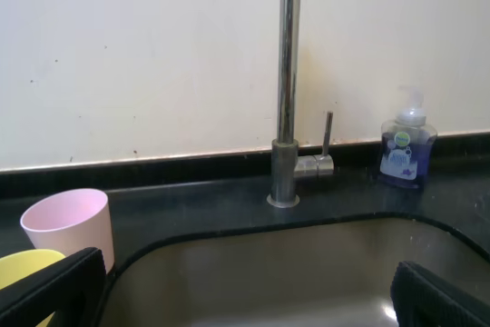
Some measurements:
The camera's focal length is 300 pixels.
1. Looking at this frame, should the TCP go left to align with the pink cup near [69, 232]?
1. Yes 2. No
1
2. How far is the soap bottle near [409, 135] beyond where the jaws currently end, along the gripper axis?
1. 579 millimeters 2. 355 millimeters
2
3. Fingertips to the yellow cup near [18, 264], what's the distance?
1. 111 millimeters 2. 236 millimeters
2
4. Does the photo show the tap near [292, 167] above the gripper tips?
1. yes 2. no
1
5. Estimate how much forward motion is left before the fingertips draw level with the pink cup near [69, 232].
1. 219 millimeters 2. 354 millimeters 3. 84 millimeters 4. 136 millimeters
4
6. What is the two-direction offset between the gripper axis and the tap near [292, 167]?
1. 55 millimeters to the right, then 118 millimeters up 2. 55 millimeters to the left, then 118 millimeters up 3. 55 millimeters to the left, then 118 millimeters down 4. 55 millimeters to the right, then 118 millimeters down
4
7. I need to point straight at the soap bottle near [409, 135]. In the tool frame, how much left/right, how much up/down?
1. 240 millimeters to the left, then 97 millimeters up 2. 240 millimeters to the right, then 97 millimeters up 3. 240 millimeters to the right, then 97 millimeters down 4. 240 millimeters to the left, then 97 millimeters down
3
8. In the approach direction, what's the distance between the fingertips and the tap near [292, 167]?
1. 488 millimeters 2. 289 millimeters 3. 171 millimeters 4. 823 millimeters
2
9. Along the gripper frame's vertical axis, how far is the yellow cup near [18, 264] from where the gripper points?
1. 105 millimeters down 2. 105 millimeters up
1
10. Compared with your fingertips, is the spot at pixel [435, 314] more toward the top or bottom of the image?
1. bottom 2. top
1
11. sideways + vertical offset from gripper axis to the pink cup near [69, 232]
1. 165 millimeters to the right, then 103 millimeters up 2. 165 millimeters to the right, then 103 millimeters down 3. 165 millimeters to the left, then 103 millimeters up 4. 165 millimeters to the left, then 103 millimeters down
4
